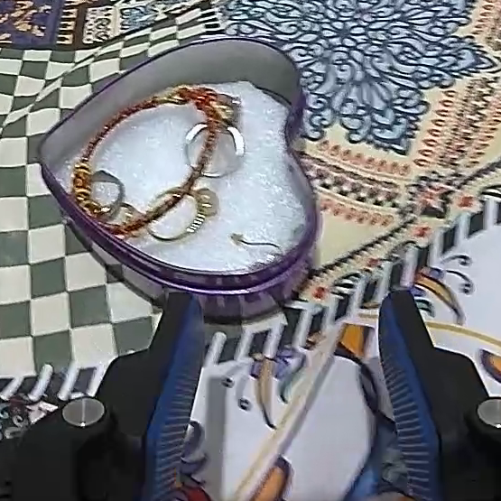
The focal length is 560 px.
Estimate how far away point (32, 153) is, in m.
0.216
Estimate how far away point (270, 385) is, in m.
0.165
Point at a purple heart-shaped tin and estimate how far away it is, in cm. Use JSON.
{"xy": [238, 287], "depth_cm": 16.3}
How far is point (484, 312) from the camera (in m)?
0.145
